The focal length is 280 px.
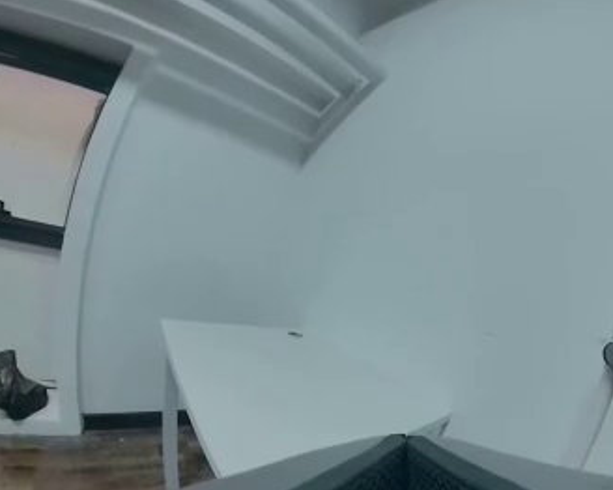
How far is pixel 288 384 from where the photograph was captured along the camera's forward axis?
69.6cm

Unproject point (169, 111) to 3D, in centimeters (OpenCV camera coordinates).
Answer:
(-68.3, -64.4, 137.8)

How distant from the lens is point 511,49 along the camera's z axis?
776mm

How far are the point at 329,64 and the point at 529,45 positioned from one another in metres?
0.934

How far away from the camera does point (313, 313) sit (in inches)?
50.42

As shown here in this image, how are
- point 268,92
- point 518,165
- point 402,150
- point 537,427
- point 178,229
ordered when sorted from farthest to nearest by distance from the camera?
1. point 268,92
2. point 178,229
3. point 402,150
4. point 518,165
5. point 537,427

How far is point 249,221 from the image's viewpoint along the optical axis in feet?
5.379

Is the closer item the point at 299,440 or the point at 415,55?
the point at 299,440

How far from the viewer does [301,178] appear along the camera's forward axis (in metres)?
1.719

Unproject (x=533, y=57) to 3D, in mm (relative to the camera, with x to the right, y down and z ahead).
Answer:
(693, -695, 693)

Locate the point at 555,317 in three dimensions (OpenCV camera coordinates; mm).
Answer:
(569, 153, 469)

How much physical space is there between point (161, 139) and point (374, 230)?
1.102 metres

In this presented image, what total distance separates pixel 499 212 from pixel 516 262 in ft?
0.533

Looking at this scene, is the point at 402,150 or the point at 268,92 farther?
the point at 268,92

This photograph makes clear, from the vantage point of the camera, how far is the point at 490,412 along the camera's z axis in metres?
0.529

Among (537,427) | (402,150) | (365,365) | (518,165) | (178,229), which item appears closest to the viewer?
(537,427)

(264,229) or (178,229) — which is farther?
(264,229)

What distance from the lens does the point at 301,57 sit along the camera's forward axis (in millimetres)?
1366

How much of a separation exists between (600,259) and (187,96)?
1.767m

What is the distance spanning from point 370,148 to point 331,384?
3.275ft

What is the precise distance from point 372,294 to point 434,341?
314mm

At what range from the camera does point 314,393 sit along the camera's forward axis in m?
0.664

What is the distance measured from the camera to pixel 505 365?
21.15 inches
